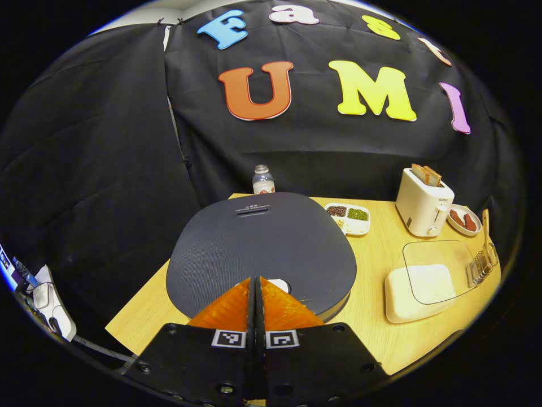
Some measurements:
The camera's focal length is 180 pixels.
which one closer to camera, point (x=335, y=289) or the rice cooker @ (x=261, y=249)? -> point (x=335, y=289)
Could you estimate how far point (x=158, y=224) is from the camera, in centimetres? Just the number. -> 72.7
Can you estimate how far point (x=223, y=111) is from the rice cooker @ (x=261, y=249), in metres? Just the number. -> 0.734
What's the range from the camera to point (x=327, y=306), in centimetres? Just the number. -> 12.0
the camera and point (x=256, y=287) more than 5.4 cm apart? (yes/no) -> yes
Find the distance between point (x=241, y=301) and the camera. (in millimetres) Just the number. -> 103
